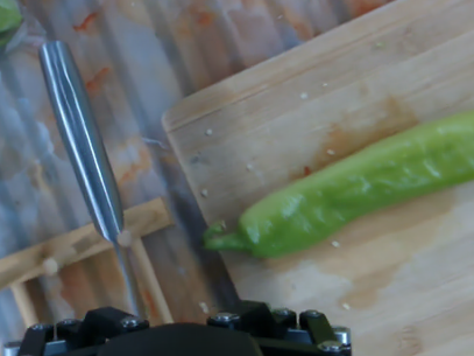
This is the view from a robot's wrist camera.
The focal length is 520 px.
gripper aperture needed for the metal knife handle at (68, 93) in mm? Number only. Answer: 19
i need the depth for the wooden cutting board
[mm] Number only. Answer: 350
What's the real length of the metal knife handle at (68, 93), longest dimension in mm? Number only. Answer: 120
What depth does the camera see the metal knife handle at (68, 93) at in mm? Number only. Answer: 295
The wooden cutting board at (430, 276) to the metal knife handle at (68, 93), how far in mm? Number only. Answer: 261
